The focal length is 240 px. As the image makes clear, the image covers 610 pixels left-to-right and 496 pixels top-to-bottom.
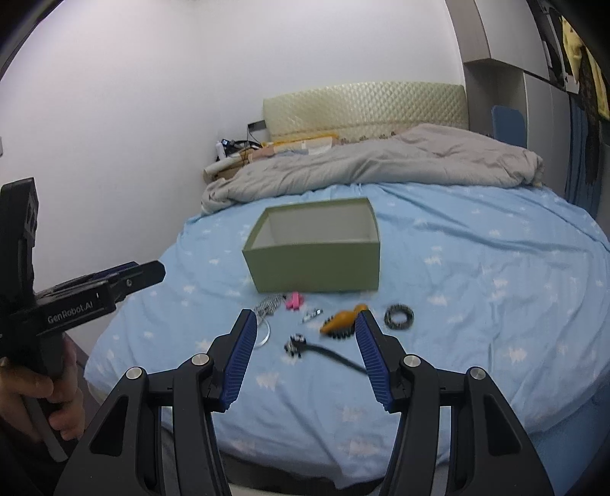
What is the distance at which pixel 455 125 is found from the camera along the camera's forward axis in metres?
1.45

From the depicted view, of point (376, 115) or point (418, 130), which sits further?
point (376, 115)

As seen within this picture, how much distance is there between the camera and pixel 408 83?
4.508ft

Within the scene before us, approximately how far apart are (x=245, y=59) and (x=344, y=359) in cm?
230.5

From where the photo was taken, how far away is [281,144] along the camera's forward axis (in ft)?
5.41

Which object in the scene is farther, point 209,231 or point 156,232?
point 156,232

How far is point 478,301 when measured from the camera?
1.084 feet

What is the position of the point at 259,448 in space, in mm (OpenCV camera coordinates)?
(-59, 263, 235)

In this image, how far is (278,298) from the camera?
45.0 centimetres

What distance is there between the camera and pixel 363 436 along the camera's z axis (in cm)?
21.7

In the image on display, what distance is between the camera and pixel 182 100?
1.30 m

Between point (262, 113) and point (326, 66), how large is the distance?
71.0 centimetres

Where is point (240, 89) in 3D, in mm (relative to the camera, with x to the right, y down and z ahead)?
(-563, -1497, 1675)

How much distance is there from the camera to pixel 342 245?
0.38m

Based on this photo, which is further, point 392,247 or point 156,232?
point 156,232

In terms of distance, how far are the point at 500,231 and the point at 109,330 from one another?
1.09m

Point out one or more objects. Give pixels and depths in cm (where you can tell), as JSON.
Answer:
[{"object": "dark ring", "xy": [389, 316]}, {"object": "sparkly charm", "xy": [296, 342], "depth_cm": 34.3}]

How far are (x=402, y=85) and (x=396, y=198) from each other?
56.64 inches
